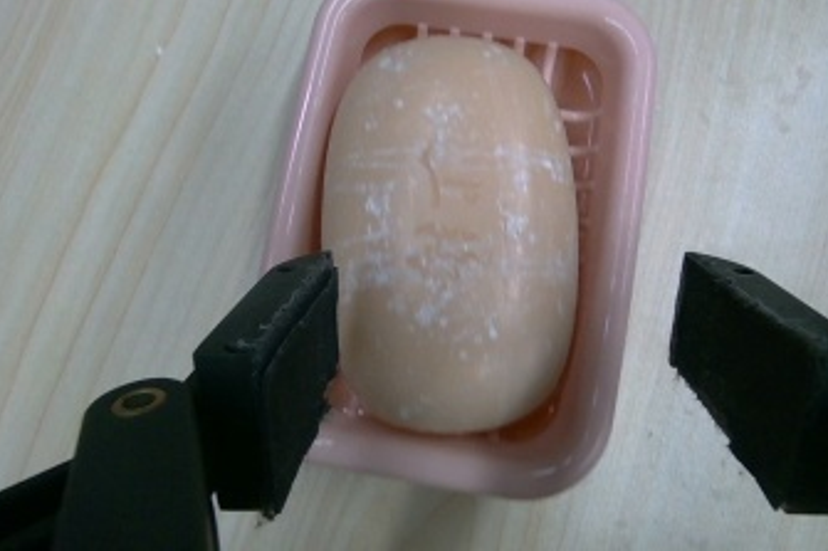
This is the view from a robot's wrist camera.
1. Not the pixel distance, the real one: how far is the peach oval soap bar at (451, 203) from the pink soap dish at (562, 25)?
60 mm
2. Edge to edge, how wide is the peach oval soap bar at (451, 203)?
56 mm
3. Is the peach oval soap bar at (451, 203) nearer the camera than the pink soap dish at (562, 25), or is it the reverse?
the peach oval soap bar
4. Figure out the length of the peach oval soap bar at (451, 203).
89 mm
